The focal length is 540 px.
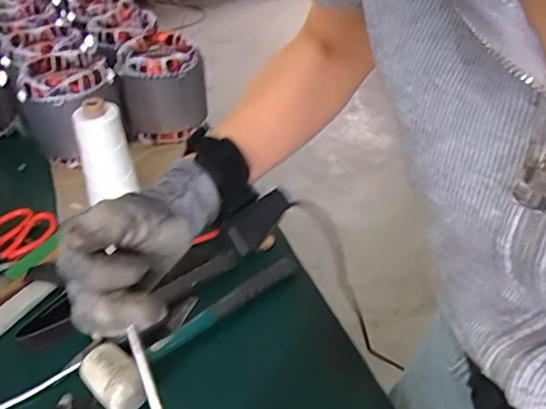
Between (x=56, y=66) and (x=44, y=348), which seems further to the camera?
(x=56, y=66)

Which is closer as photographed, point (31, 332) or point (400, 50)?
point (400, 50)

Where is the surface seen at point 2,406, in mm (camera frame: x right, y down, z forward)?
(-284, 212, 556)

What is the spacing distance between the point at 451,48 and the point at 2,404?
1.830ft

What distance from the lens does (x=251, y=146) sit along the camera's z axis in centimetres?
41.9

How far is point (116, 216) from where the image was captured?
30.5cm

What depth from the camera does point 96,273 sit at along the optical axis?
0.987 feet

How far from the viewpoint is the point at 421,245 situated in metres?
1.894

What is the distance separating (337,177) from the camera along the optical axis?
1.894 metres

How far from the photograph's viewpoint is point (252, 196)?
1.422 feet

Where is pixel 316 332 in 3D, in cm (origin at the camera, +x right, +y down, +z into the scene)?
(4.8, 14.4, 61.1)

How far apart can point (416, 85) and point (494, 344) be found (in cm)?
14.1

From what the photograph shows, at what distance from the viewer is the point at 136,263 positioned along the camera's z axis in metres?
0.309

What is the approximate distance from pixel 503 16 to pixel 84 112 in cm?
63.3

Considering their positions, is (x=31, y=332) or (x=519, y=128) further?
(x=31, y=332)

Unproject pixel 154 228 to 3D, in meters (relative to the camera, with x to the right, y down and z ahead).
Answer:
(-0.074, 0.015, 0.337)

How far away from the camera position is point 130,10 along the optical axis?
1.166 meters

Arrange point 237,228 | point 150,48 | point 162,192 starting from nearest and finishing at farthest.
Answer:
point 162,192
point 237,228
point 150,48

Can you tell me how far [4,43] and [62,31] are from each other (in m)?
0.107

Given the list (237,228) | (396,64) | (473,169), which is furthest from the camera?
(237,228)

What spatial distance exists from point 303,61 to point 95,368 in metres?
0.362

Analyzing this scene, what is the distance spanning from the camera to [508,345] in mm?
280

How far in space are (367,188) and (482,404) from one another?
160.6 cm
